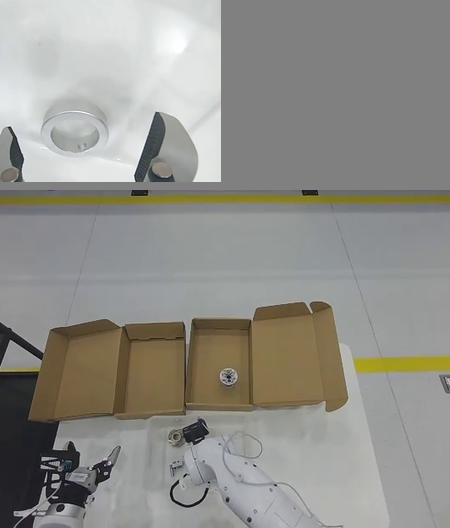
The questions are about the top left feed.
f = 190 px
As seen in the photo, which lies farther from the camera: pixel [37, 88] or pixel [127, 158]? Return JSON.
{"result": "pixel [127, 158]"}
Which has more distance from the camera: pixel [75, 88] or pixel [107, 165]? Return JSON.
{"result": "pixel [107, 165]"}
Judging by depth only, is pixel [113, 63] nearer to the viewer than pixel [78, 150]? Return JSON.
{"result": true}
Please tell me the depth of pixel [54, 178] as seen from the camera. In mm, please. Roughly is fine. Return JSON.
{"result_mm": 201}
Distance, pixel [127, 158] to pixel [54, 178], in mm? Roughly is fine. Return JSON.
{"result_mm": 86}
